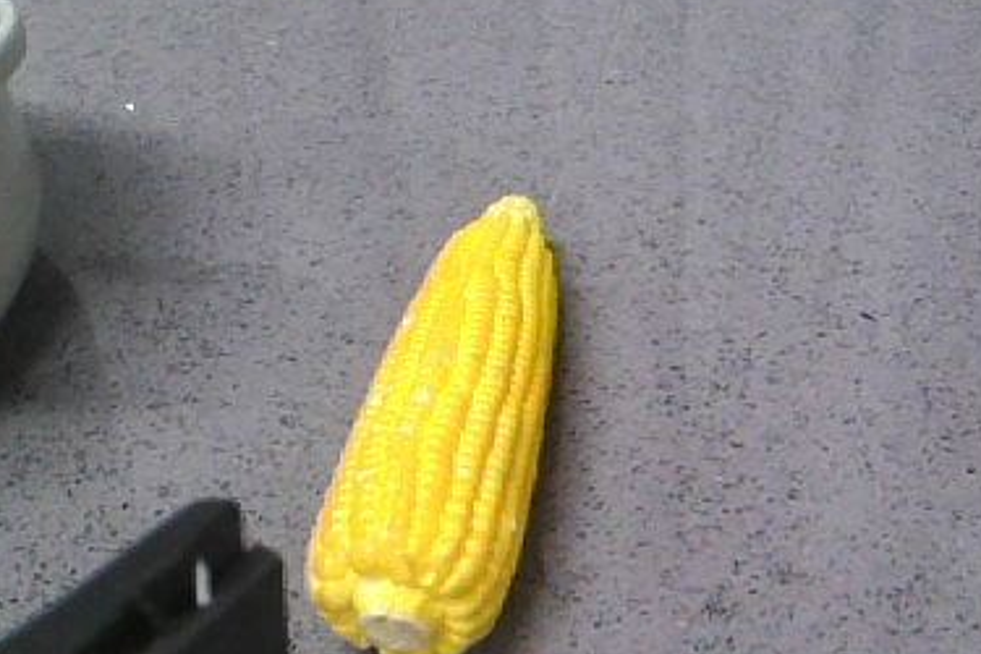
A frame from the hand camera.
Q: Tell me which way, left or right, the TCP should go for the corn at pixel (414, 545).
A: I'd say left.
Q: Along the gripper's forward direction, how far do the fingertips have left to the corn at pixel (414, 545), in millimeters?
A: 160 millimeters in the pointing direction.
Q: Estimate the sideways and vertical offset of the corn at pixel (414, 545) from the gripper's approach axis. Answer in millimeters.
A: Go 65 millimeters to the left and 106 millimeters down.
